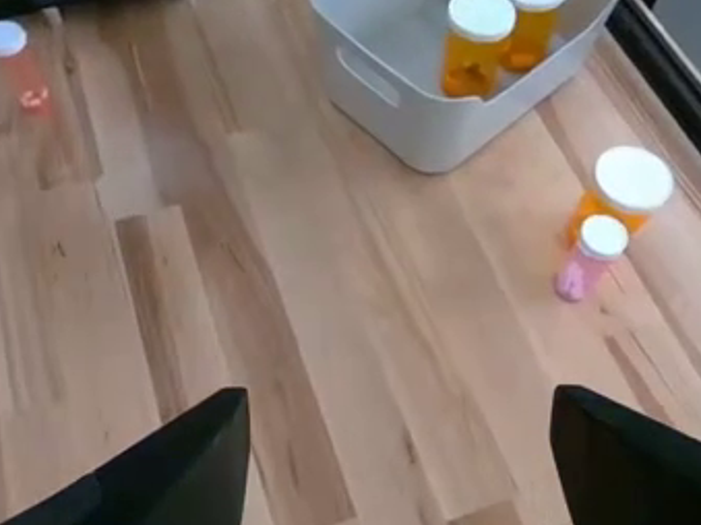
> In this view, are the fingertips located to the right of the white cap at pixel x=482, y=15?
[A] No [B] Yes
[A] No
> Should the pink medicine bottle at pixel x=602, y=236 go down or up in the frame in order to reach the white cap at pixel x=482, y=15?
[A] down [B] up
[B] up
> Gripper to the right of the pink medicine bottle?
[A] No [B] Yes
[A] No
